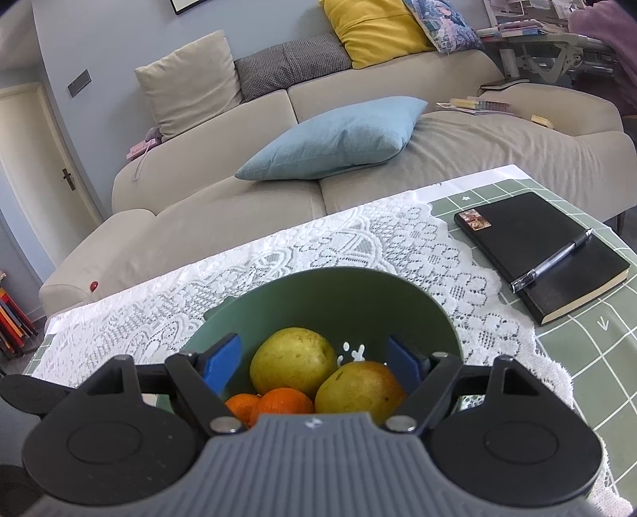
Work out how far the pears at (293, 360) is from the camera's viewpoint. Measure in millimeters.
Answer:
204 mm
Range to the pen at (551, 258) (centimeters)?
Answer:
22.8 cm
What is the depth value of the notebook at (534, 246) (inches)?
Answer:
10.1 in
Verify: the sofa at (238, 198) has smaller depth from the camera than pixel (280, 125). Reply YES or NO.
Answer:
YES
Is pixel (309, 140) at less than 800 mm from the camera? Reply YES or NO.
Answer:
YES
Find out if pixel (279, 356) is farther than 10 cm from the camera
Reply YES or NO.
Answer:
YES
